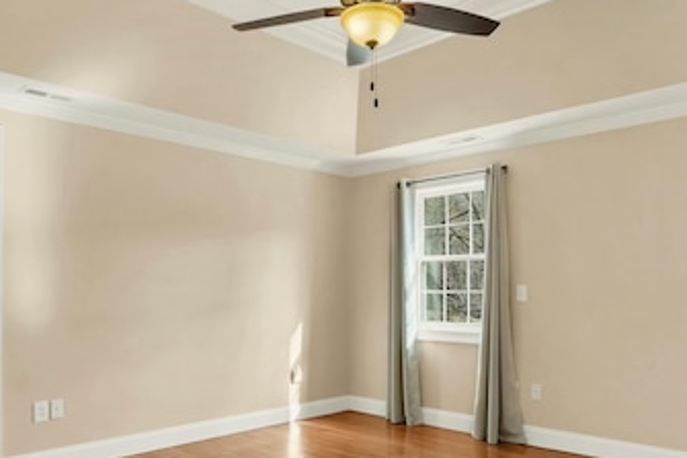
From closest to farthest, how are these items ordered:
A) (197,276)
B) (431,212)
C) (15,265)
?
(15,265)
(197,276)
(431,212)

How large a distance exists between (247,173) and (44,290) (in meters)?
2.07

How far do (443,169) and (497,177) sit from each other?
2.09 ft

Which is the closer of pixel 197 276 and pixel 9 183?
pixel 9 183

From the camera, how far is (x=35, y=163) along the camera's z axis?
13.5ft

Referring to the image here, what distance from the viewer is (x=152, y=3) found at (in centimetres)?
379

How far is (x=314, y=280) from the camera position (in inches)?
236

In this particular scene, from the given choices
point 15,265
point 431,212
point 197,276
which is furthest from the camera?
point 431,212

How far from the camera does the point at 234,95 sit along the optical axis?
4611 millimetres

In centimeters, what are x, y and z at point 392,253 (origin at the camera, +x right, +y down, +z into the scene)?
(47, 26, 589)

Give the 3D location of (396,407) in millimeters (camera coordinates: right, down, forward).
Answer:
(505, 1725, 5582)

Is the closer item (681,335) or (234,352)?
(681,335)

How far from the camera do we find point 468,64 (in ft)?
15.5

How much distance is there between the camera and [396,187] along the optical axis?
19.5ft

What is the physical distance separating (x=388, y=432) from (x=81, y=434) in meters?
2.60

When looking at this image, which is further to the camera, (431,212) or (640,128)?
(431,212)

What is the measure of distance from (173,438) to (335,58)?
3.36 metres

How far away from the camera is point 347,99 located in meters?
5.42

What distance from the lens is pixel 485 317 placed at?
5.06 m

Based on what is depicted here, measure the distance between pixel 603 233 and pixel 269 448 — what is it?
123 inches

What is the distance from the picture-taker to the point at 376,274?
20.2ft

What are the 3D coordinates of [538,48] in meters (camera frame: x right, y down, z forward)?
(1.35, -1.23, 4.36)

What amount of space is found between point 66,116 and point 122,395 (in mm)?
2084
